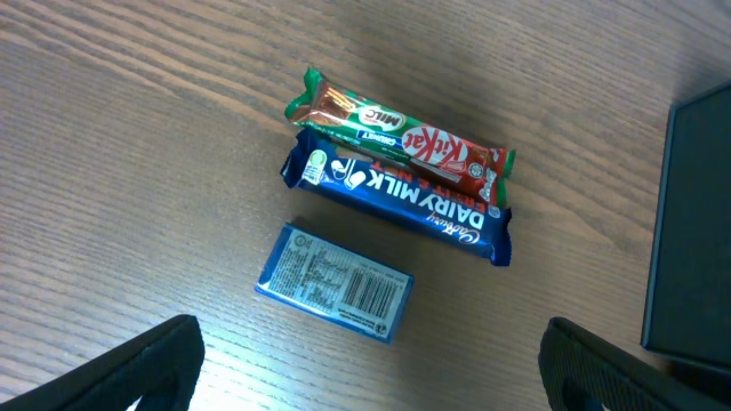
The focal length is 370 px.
In image terms, the vertical direction the blue wrapper seen at (328, 170) must move to reach the blue packet seen at (318, 277) is down.
Direction to move the gripper sideways, away from the blue wrapper seen at (328, 170): right.
In the image, the sideways direction toward the blue packet seen at (318, 277) for the gripper is left.
